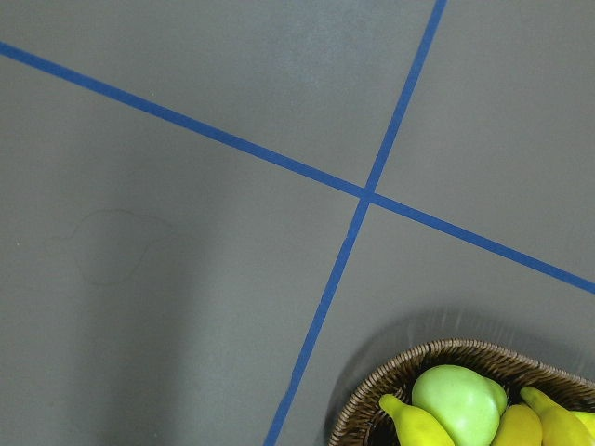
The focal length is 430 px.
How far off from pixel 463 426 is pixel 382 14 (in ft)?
1.107

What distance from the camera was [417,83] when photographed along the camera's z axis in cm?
37.1

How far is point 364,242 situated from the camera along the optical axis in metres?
0.377

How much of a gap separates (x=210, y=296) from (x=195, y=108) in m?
0.159

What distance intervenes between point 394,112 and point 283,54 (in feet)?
0.352

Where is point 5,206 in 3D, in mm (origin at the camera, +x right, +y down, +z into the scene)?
(-236, -12, 345)

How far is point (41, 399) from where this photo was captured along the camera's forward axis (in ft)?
1.178

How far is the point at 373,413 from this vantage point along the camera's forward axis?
36.2 cm

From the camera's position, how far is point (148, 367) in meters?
0.366

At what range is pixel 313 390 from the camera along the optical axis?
382 mm

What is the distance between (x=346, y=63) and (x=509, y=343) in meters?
0.294

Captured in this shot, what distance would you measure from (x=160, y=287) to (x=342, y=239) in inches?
6.33

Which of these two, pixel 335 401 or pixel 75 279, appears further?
pixel 335 401

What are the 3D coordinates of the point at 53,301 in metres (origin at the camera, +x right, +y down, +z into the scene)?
(-0.202, 0.066, 0.355)

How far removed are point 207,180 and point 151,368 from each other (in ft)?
0.550

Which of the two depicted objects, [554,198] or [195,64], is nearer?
[195,64]

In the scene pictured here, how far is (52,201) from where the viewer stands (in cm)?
34.9

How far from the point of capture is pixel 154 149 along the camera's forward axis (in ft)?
1.161

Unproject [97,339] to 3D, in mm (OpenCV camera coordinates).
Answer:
(-169, 99, 360)

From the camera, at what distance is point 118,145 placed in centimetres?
35.1
